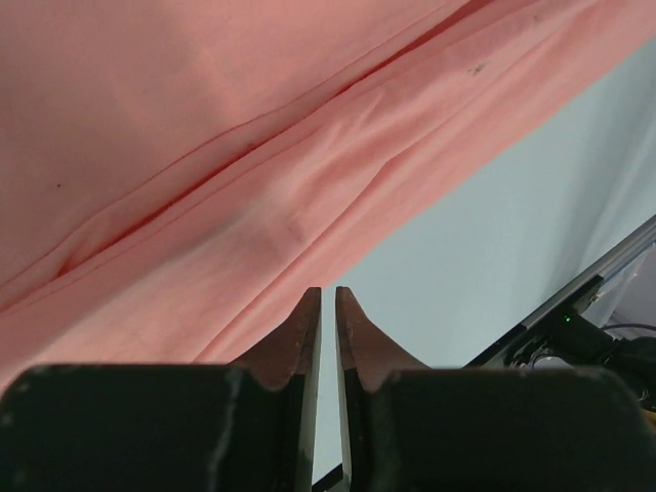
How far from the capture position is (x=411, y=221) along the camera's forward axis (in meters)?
0.220

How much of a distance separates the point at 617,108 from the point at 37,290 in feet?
1.228

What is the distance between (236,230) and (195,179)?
0.083 ft

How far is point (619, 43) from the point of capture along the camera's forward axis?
24.3cm

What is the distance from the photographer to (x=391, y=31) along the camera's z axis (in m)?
0.141

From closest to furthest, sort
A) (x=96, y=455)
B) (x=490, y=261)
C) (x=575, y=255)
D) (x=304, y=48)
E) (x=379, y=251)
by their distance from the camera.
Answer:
(x=96, y=455)
(x=304, y=48)
(x=379, y=251)
(x=490, y=261)
(x=575, y=255)

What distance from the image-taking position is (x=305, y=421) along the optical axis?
75mm

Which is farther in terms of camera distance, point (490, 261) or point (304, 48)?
point (490, 261)

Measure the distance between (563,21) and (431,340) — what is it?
0.774ft

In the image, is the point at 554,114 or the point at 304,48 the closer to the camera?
the point at 304,48

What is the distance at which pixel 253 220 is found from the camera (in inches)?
5.97

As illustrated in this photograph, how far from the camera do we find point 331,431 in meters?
0.309

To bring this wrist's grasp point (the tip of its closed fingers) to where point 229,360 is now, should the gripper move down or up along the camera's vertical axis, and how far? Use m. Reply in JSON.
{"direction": "down", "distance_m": 0.038}

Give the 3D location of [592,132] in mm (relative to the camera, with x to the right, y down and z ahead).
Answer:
(199, -83, 299)

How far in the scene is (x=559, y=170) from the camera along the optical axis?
29.9cm

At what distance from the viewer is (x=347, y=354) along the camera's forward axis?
0.286 ft

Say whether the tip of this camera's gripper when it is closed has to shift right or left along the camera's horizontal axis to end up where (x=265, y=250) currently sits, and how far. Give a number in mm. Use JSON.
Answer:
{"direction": "left", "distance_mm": 23}

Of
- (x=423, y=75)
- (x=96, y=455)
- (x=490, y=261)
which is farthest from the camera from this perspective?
(x=490, y=261)

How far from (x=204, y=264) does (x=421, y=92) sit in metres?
0.106

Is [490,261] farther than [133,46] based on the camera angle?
Yes

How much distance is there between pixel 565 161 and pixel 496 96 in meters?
0.139

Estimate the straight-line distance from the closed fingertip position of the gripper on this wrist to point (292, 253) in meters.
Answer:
0.029

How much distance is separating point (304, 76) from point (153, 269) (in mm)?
82

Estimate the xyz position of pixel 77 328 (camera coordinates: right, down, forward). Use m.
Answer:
(-0.081, 0.028, 0.130)

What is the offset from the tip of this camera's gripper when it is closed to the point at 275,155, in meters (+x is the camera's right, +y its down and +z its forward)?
(-0.016, -0.048, -0.011)

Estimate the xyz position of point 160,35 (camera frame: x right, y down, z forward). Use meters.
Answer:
(-0.043, -0.054, 0.104)

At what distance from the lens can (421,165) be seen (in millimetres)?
192
